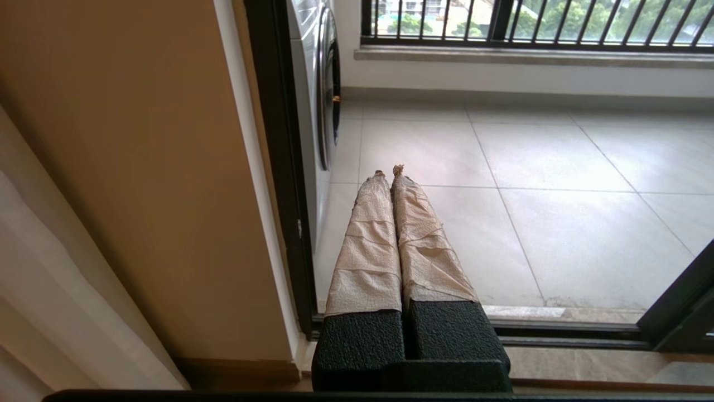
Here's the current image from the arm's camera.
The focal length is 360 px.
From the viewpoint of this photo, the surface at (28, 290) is 48.5 cm away.
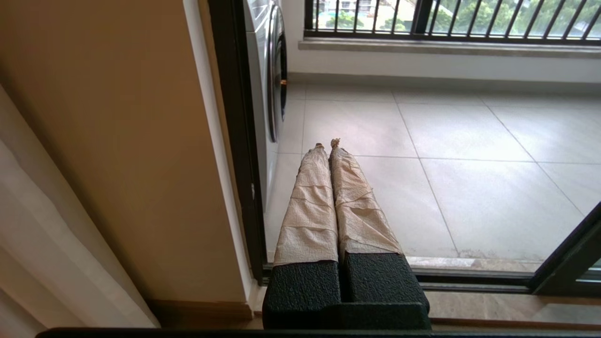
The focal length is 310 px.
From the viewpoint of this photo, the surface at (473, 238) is 119.1 cm away.
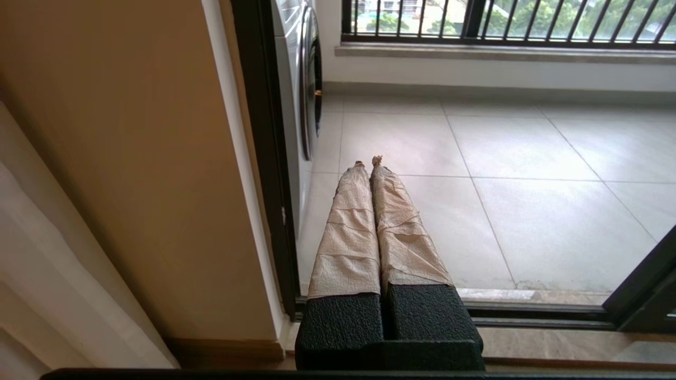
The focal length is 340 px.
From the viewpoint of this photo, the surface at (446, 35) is 201.7 cm away.
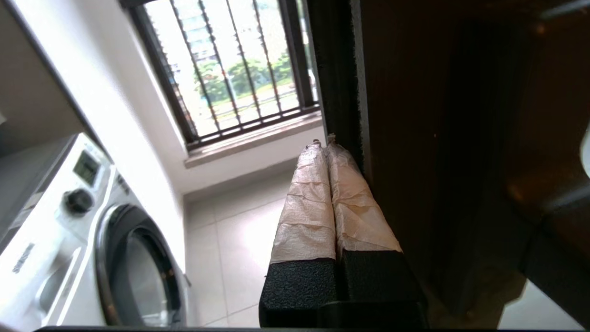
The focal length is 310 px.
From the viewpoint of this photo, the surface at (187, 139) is 183.7 cm away.
